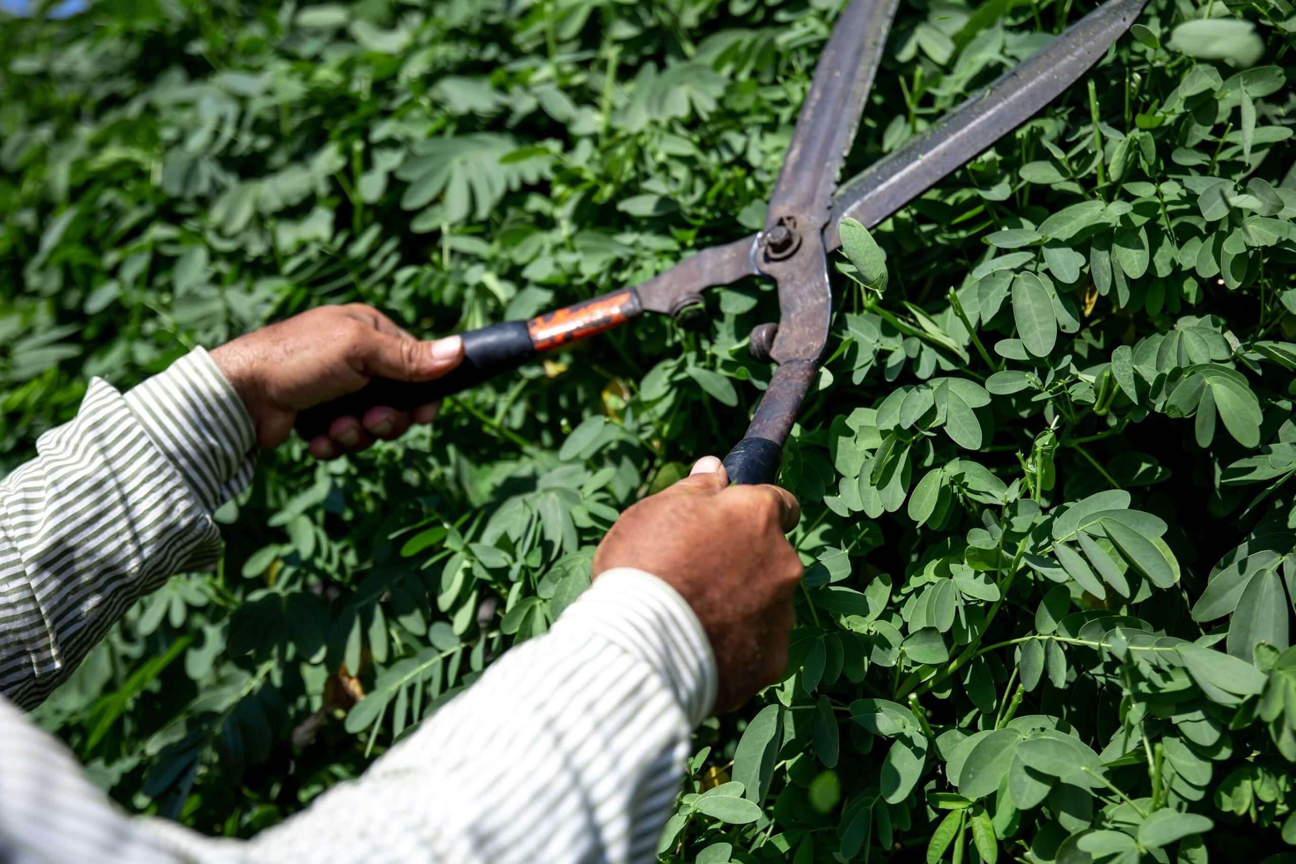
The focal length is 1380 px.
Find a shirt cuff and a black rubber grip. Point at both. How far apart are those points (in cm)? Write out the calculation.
Shirt cuff: at (198, 426), depth ≈ 69.9 cm
Black rubber grip: at (410, 397), depth ≈ 73.9 cm
Gap in the image plane ≈ 10.1 cm
Depth gap = 73.9 - 69.9 = 4.0 cm
Straight-line distance = √(gap in the image plane² + depth gap²) = √(10.1² + 4.0²) = 10.9 cm
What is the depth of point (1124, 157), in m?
0.64
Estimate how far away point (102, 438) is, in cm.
67.8
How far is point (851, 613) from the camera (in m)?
0.61
